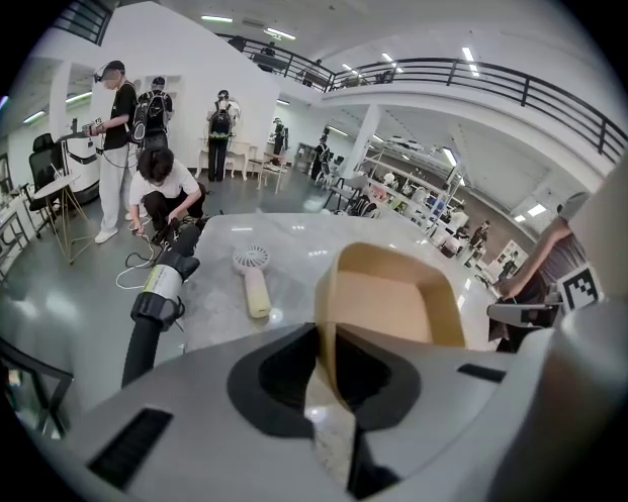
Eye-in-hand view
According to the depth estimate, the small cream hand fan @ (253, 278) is 22.3 centimeters from the camera.
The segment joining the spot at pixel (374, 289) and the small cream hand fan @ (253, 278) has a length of 17.2 centimeters.
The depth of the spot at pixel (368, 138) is 267.4 centimeters.
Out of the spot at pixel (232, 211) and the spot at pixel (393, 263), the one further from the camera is the spot at pixel (232, 211).
